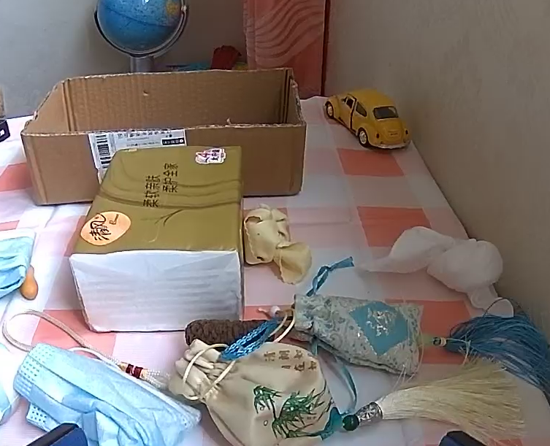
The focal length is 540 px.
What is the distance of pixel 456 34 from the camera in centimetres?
43.0

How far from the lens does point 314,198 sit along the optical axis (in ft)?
1.47

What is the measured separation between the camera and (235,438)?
9.19 inches

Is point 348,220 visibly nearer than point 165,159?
No

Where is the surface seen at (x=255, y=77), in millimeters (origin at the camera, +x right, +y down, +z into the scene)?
(-19, -143, 520)

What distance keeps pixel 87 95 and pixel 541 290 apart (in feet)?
1.45

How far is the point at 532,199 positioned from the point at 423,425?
0.16 meters

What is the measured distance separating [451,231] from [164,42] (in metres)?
0.99

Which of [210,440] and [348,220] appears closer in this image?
[210,440]

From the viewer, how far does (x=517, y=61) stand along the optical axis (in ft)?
1.09

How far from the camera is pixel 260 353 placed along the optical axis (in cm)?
25.9

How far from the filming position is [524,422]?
10.13 inches

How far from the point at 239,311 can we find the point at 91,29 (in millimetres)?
1246

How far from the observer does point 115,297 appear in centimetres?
29.9

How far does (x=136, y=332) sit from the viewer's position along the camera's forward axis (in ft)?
1.04

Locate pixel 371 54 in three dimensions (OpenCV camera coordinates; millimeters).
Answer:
(129, -231, 707)

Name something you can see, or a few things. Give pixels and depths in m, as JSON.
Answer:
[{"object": "crumpled white tissue", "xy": [445, 255], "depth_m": 0.342}, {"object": "blue tassel", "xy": [518, 347], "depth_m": 0.302}, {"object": "yellow toy car", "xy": [375, 118], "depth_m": 0.524}, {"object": "blue-green brocade sachet", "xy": [364, 332], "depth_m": 0.287}, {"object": "open brown cardboard box", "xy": [168, 101], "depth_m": 0.526}]

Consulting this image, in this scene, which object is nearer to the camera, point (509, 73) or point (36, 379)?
point (36, 379)
